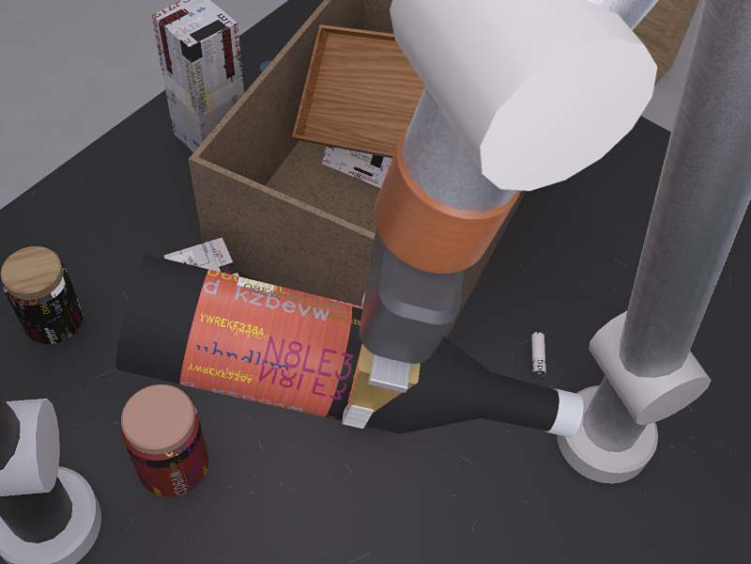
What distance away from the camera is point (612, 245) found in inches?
44.14

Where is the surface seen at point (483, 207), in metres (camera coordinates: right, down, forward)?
(0.049, -0.033, 0.407)

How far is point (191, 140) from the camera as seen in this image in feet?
3.783

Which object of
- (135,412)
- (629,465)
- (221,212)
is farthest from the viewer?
(221,212)

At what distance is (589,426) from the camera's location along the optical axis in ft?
3.032

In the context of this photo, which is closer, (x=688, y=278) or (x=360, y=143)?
(x=688, y=278)

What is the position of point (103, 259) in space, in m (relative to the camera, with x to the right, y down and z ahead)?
(-0.320, -0.026, 1.070)

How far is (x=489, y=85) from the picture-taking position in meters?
0.326

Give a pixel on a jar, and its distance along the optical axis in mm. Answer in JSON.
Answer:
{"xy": [41, 294], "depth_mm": 927}

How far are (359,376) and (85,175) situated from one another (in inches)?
30.13

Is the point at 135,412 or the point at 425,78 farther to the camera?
the point at 135,412

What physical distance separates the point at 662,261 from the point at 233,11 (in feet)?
6.665

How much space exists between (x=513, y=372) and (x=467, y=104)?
0.705m

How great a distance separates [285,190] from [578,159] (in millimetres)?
798

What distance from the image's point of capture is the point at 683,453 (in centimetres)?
96.7

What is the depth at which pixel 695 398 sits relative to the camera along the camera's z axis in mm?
835

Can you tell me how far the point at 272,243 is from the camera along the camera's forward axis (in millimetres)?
989

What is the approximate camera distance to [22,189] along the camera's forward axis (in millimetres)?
2070
